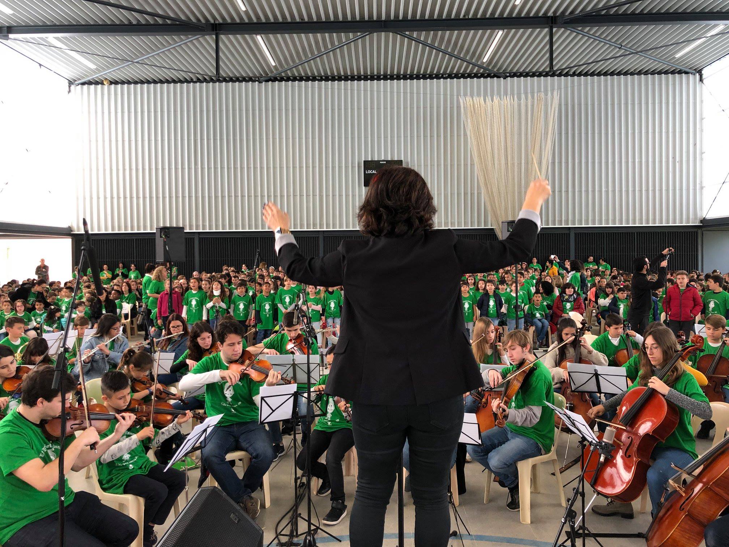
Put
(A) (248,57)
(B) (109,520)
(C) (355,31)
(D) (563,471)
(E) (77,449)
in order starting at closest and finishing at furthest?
(E) (77,449) → (B) (109,520) → (D) (563,471) → (C) (355,31) → (A) (248,57)

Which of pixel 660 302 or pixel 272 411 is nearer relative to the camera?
pixel 272 411

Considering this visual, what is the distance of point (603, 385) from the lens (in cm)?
446

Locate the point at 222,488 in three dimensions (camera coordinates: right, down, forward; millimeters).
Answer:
(-1030, 1565, 4105)

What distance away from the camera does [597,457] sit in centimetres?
379

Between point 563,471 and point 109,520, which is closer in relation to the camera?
point 109,520

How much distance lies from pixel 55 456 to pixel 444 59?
17658 millimetres

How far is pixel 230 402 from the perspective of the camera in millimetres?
4469

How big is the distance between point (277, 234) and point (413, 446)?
2.99ft

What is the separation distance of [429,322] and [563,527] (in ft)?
8.87

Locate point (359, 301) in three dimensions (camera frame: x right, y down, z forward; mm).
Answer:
(-15, 94, 1911)

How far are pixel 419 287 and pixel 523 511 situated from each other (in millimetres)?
2889

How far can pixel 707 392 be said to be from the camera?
5.49m

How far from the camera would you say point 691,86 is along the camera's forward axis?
62.9ft

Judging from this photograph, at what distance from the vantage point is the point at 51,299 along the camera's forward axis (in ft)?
38.2

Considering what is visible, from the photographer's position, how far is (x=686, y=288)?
9.27 metres

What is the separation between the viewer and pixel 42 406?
2.80 m

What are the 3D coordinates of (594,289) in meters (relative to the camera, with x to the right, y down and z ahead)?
(5.40, 0.39, 13.25)

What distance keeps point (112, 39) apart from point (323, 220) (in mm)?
8394

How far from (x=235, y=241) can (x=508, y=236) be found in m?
18.9

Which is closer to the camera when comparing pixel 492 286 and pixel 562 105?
pixel 492 286

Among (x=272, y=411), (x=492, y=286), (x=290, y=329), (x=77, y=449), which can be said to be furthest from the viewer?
(x=492, y=286)

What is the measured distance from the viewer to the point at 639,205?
63.7 feet
